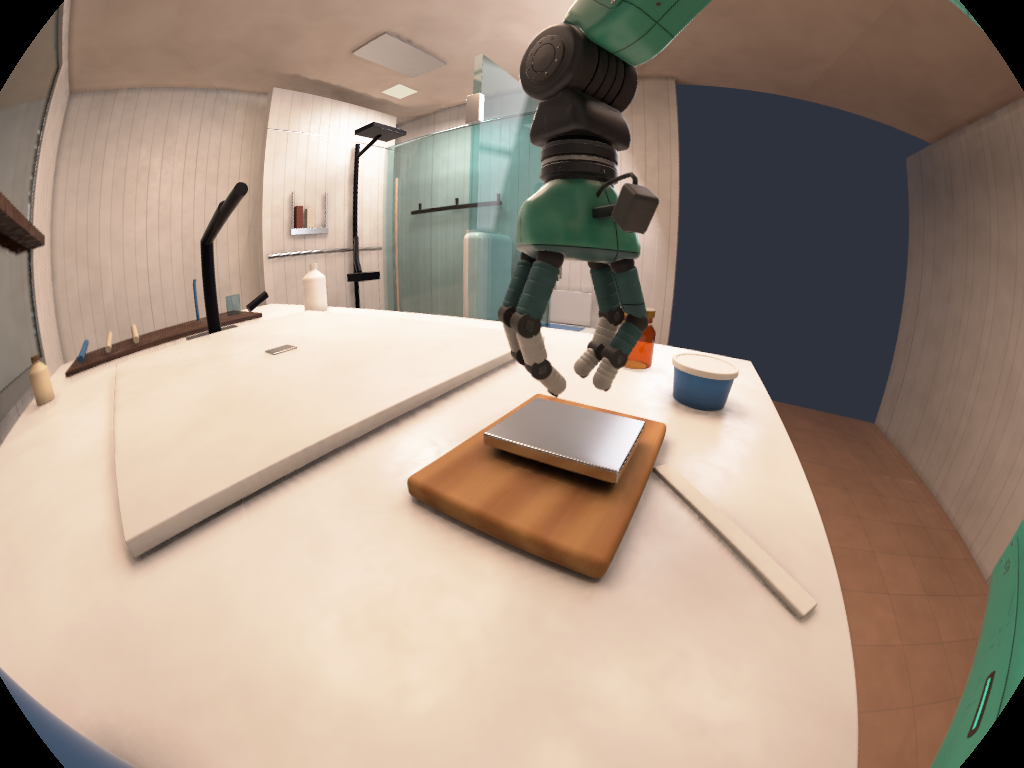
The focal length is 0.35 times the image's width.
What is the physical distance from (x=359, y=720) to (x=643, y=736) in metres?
0.133

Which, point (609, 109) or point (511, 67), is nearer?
point (609, 109)

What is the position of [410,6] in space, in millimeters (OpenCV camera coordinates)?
(-590, -2193, 1157)

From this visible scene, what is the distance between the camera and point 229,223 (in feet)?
6.481

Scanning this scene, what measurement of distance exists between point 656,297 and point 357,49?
292.4 cm

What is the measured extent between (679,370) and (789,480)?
0.224 m

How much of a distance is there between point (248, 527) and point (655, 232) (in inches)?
111.41

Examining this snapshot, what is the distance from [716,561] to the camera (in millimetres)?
203

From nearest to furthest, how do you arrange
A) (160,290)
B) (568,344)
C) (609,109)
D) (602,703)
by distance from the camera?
(602,703)
(609,109)
(568,344)
(160,290)

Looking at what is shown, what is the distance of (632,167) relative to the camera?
7.512ft

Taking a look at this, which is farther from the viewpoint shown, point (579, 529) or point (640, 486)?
point (640, 486)

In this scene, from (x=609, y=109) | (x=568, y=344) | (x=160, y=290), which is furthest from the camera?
(x=160, y=290)

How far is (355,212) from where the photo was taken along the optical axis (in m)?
2.623

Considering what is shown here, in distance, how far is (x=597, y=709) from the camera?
0.117 metres

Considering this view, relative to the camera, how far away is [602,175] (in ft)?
0.705

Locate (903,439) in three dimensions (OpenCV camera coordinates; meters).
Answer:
(3.385, 0.480, 1.687)

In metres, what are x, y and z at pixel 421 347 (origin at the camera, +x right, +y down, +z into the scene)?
(-0.170, -0.068, 0.649)

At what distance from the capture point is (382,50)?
158.3cm

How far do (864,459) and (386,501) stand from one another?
3185 millimetres

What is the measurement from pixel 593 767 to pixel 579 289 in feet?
9.664

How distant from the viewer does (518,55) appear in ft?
6.013

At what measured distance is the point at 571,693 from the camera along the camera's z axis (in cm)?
12.7

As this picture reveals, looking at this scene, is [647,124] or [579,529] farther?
[647,124]
